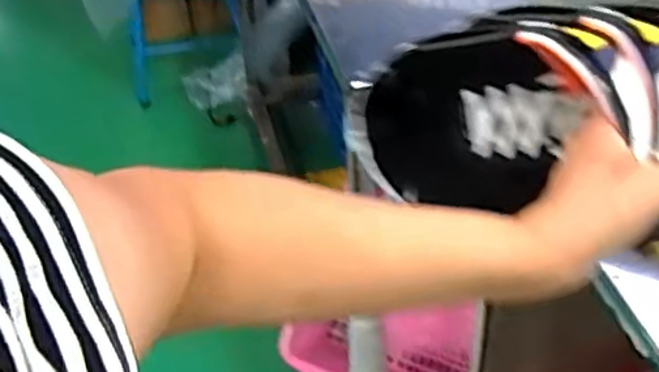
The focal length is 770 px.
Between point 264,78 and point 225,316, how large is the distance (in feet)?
6.136

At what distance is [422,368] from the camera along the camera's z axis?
1.423 m

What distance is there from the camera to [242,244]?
377 millimetres

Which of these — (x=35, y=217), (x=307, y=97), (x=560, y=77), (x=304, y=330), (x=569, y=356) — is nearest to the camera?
(x=35, y=217)

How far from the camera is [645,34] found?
41.5cm

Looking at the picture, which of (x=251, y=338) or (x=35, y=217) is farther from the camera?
(x=251, y=338)

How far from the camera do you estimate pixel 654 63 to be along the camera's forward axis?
41.4 centimetres

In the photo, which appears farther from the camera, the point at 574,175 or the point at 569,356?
the point at 569,356

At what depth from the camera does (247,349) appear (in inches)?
55.15

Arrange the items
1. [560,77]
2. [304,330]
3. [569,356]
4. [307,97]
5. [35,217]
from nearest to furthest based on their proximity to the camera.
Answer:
[35,217]
[560,77]
[569,356]
[304,330]
[307,97]

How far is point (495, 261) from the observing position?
39.4 centimetres

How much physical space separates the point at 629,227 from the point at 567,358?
0.784 m

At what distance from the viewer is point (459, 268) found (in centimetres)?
39.4

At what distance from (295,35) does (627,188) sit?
1.798 meters

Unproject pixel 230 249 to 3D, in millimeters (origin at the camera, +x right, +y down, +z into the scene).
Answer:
(-48, 31, 377)

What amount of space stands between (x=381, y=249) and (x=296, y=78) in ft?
6.074

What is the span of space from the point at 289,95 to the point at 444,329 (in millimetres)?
1059

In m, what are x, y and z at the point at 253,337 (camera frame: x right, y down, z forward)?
(-0.136, 0.274, 1.404)

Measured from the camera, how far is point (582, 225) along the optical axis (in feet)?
1.277

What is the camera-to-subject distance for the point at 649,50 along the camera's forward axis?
0.414 meters

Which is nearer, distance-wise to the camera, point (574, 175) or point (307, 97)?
point (574, 175)

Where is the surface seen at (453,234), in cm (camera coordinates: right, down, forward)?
(6.5, 2.5, 39.6)

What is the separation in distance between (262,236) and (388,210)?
2.66 inches
